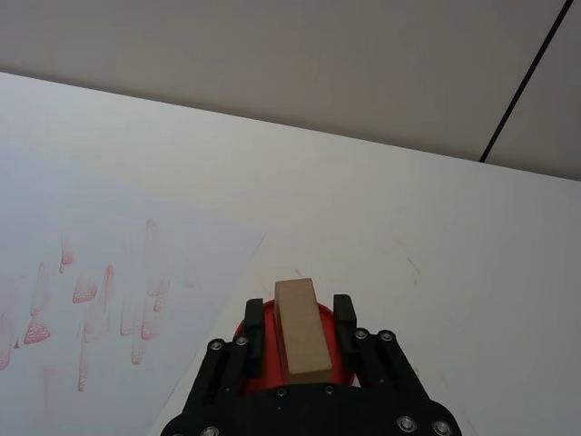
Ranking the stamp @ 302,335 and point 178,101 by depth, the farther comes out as point 178,101.
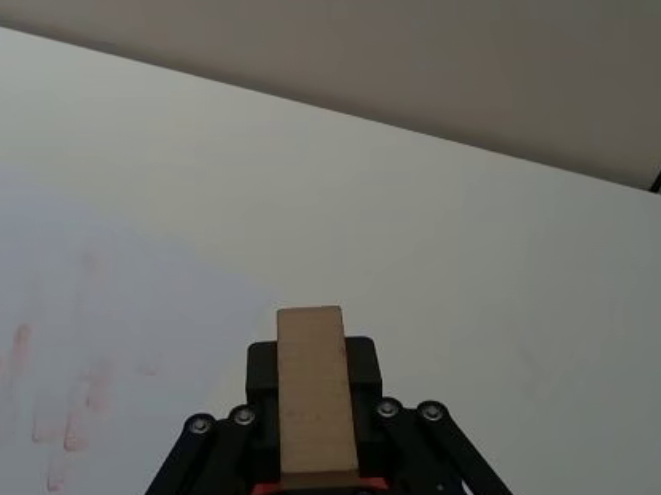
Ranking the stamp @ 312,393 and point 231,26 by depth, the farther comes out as point 231,26.
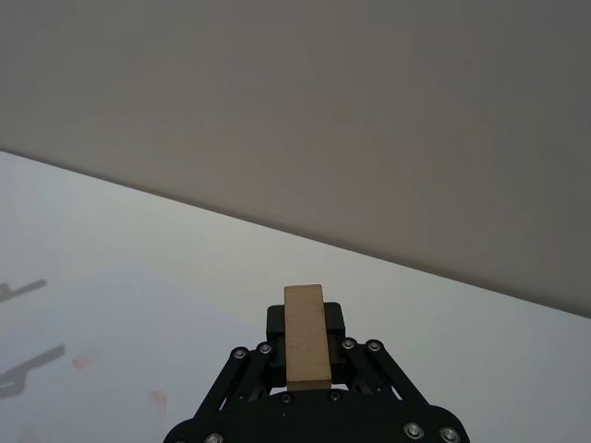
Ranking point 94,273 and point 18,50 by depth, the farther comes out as point 18,50.
